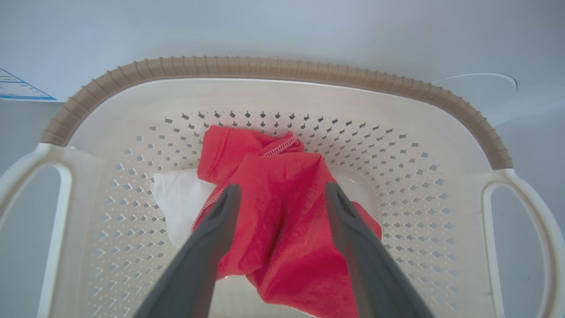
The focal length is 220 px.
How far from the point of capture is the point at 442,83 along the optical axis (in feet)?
0.755
